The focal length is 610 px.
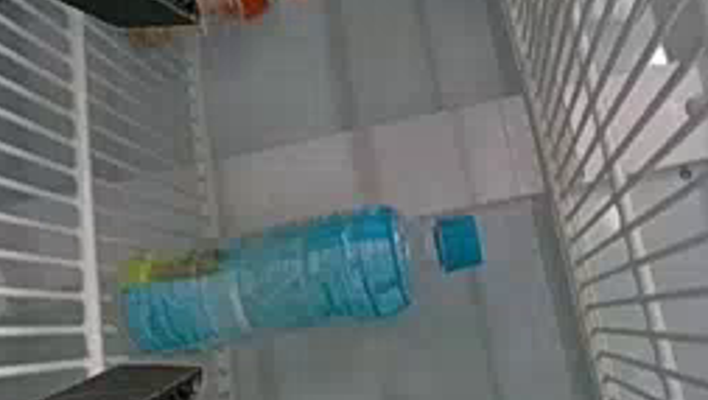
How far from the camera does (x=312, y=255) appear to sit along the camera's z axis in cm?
33.4

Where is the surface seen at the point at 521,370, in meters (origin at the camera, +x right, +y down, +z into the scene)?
(0.130, 0.132, 0.460)

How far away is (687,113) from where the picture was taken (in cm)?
45.1

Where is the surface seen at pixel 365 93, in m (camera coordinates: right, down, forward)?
(0.011, -0.092, 0.524)

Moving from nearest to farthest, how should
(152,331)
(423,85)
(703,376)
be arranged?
(152,331) → (703,376) → (423,85)

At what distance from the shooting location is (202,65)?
1.812 ft

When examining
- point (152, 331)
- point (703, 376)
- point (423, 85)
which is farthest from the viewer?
point (423, 85)

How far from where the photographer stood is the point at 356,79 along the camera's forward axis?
52.9 centimetres

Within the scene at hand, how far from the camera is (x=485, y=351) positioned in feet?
1.534

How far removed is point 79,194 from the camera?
1.152ft

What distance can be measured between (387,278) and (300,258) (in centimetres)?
4.8

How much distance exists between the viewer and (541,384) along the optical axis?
1.493ft

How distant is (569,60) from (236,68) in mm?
316

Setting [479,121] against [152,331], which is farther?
[479,121]

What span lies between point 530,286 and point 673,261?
0.114m

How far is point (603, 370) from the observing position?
0.427 metres

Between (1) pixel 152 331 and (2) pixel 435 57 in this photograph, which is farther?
(2) pixel 435 57

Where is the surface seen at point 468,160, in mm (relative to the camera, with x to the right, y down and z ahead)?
(94, -32, 488)

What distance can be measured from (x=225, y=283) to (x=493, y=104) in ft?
0.876

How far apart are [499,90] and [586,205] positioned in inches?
5.16

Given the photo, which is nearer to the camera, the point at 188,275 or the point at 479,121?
the point at 188,275

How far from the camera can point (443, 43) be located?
52.0 centimetres

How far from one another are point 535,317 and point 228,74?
0.335 metres
